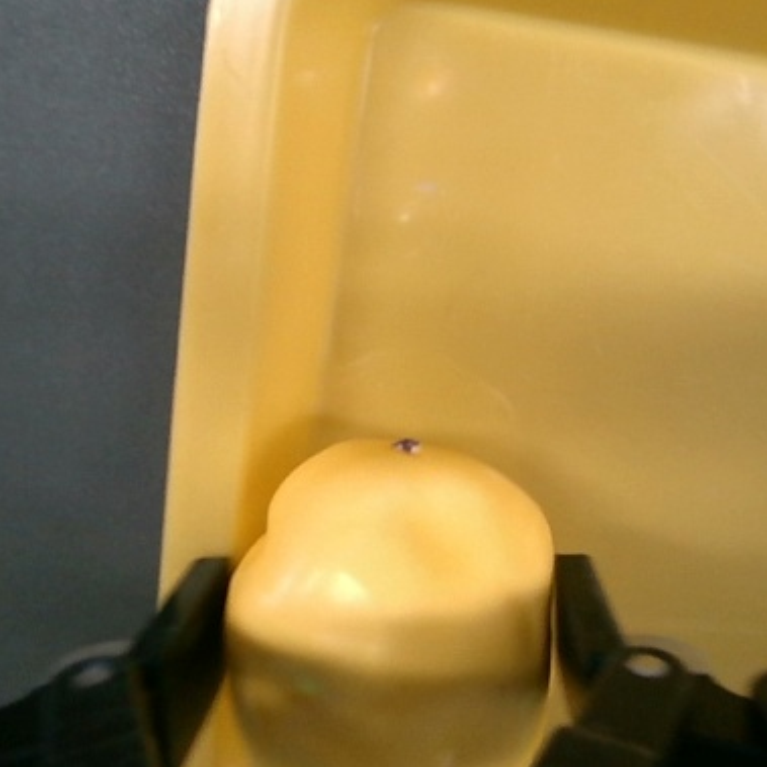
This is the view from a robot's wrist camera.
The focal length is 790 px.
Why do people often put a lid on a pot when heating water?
To make it boil faster
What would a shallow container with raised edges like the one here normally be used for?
Holding or carrying things
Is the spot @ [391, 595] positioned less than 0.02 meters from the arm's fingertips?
No
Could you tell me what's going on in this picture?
A rounded, shiny yellow object with a small dark spot at its tip sits between two black gripper fingers. Around it is a yellow tray with raised edges, and a dark grey surface is visible on the left.
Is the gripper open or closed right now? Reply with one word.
Open
